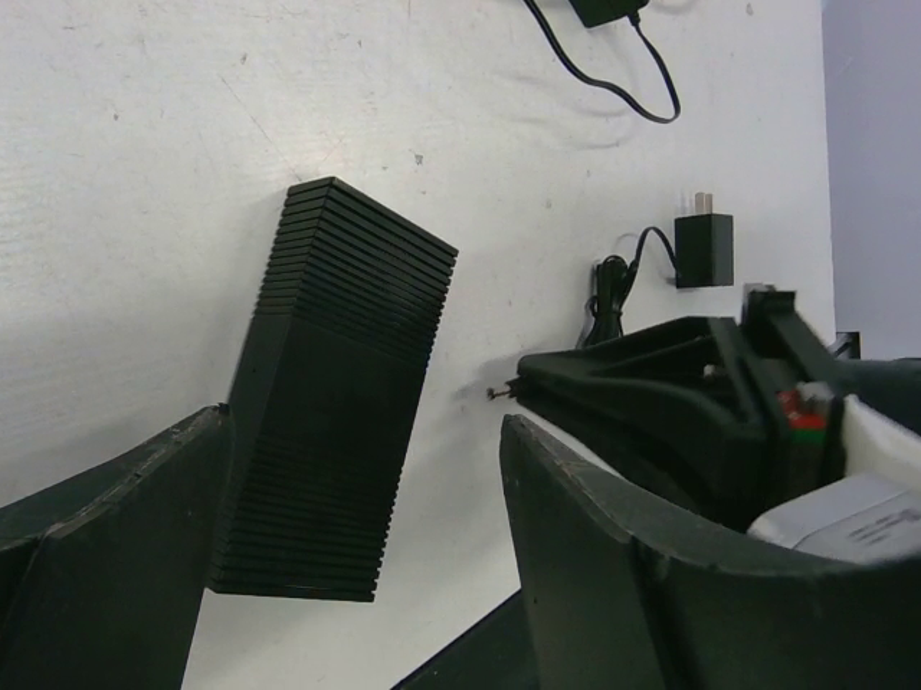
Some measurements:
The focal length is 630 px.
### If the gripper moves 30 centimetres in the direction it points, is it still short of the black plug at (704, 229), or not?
no

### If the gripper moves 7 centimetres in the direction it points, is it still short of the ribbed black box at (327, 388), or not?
no

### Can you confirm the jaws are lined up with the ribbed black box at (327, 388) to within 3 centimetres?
no

